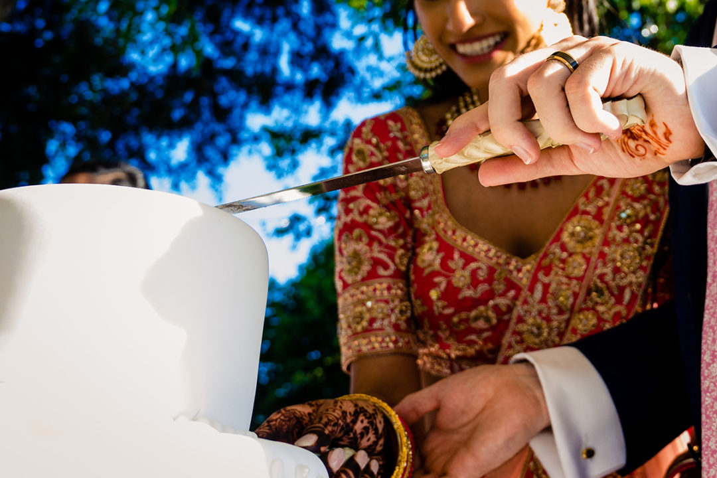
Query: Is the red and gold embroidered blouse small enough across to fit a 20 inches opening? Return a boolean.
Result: true
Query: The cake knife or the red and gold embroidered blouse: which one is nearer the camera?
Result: the cake knife
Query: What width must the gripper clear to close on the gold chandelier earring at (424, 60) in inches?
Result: about 1.8 inches
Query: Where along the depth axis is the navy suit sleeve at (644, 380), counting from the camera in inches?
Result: about 37.9 inches
